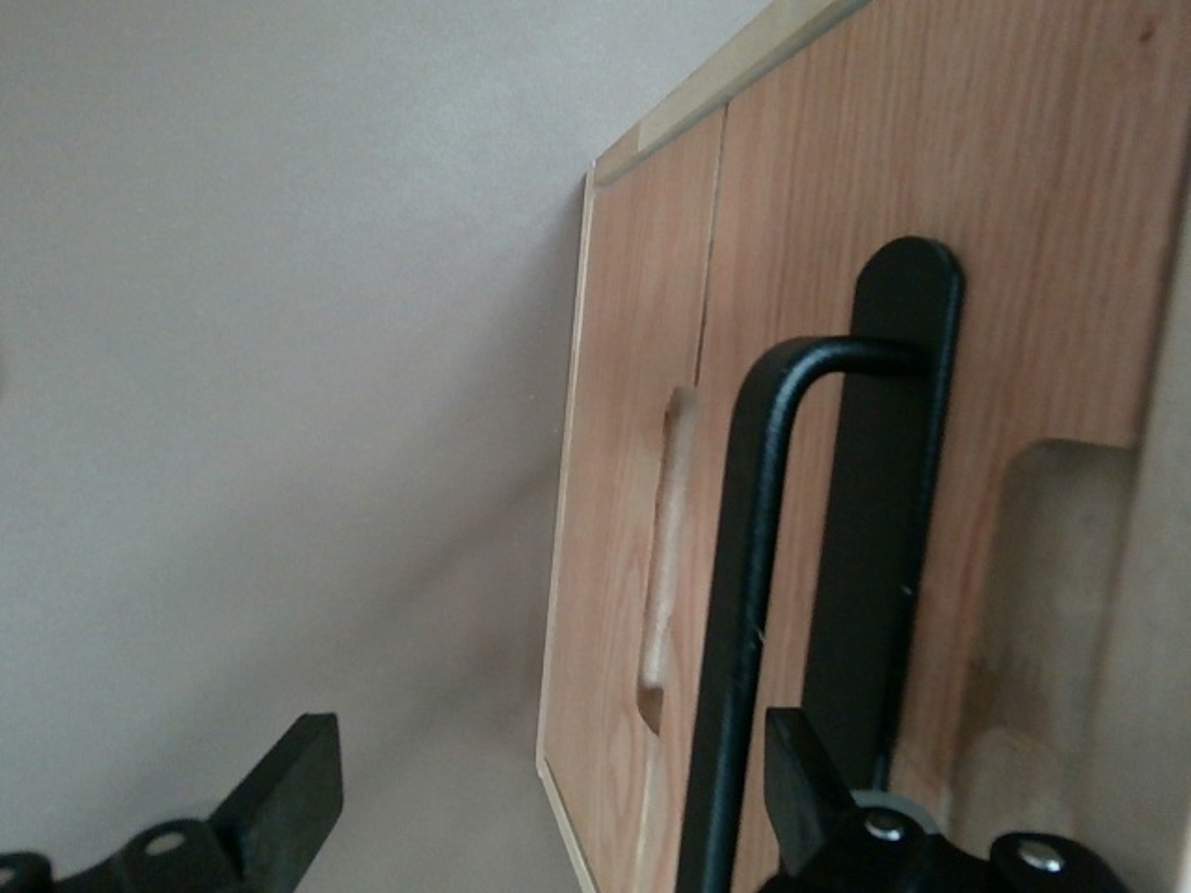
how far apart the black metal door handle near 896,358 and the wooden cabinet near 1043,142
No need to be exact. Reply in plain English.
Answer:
Around 4 centimeters, point to point.
